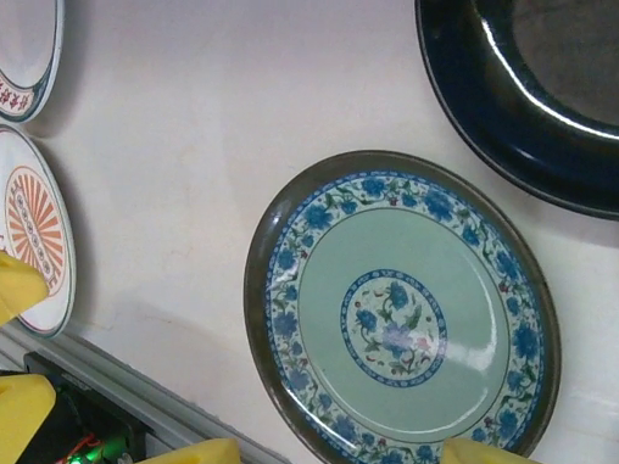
[request] Which way should I slide the crop box to centre the white plate near (21, 207), left or right?
[reply] left
[request] Seen through the front of a slide of this image, which side holds the glossy black plate near (592, 167), left or right?
[reply] right
[request] For the part of the glossy black plate near (592, 167) to be deleted by the crop, which half of the frame should be trimmed off, left or right?
[reply] right
[request] Where should a highlight box go to cover the white plate near (21, 207), right or left?
[reply] left
